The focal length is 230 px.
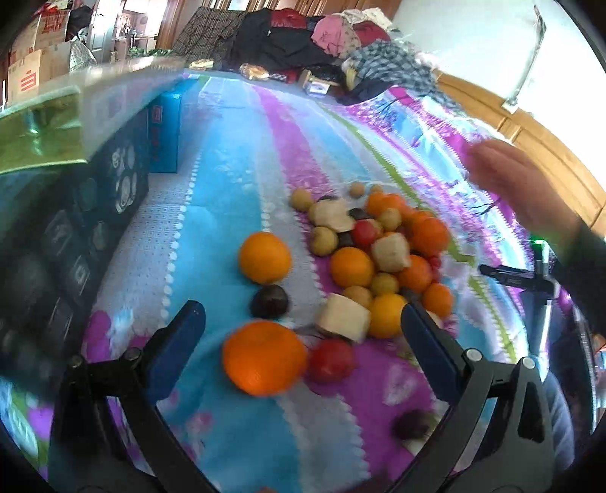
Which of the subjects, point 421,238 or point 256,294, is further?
point 421,238

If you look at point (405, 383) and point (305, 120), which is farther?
point (305, 120)

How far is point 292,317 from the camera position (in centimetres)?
15.4

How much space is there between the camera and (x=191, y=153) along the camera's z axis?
250mm

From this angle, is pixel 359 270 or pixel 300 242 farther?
pixel 300 242

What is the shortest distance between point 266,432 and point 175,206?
17.8cm

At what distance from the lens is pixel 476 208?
53.3 cm

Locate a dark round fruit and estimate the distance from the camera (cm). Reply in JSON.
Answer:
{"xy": [270, 300], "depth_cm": 13.8}

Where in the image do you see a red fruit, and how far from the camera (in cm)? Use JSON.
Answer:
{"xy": [331, 360], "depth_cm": 12.2}

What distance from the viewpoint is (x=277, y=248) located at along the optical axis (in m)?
0.157

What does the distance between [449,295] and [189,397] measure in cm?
22.9

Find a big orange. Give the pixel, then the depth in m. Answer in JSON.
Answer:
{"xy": [264, 357], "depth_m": 0.099}

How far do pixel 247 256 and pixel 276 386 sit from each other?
0.278 ft

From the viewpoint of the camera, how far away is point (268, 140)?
1.171 feet

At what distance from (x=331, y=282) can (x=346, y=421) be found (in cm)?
11.3

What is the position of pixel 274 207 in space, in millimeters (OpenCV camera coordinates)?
(-26, -33, 234)

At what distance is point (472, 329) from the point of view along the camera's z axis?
0.191 m

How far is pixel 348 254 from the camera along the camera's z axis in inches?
7.43

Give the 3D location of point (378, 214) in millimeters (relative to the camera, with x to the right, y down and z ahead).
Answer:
(91, -30, 257)

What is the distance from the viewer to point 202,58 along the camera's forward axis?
3.911 ft

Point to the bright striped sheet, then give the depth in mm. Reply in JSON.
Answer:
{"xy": [227, 182], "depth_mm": 233}
